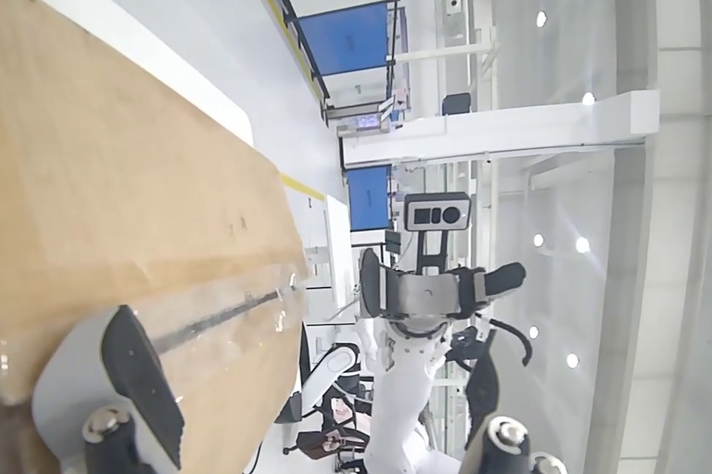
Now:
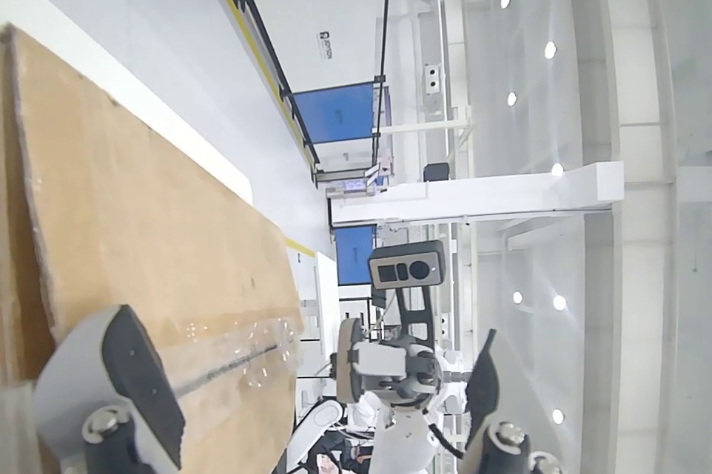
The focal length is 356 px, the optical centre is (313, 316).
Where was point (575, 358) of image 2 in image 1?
[595, 302]
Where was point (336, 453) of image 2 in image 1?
[350, 397]
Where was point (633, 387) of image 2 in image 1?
[652, 332]
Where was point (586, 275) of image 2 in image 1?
[612, 215]
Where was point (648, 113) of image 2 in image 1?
[689, 36]
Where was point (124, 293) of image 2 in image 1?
[59, 235]
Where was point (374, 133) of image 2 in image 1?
[389, 61]
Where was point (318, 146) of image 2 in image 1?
[328, 79]
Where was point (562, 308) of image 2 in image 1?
[584, 251]
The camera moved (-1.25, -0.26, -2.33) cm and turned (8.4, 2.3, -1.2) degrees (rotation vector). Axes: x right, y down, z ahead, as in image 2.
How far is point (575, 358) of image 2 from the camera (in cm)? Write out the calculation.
Same point in image 1: (595, 302)
Lens distortion: too large to triangulate
Depth by eye ≈ 501.4 cm
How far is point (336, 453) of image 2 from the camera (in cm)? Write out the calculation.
Same point in image 1: (350, 397)
Lens distortion: small
Without the rotation = (350, 397) rotated by (-8.4, -2.3, 1.2) degrees = (335, 454)
Parallax in x = 335 - 336 = -1 px, too small to triangulate
Depth by eye ≈ 294.3 cm
